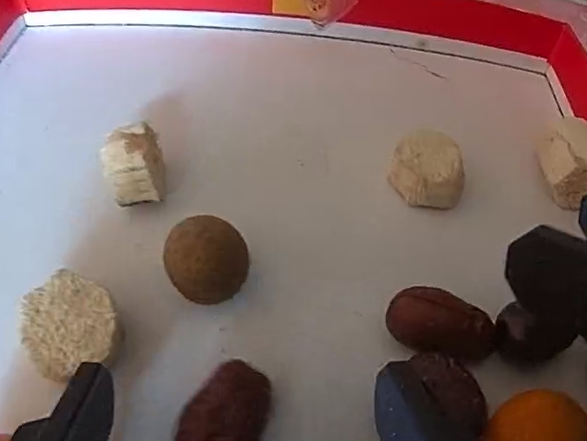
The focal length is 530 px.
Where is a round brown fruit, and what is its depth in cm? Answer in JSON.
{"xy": [206, 260], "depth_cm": 13.1}
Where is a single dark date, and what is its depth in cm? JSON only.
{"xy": [224, 419], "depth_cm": 11.3}
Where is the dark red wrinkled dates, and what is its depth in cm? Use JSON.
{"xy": [439, 317], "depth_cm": 12.5}
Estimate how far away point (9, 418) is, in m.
0.126
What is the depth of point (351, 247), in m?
0.155
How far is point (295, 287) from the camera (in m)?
0.147
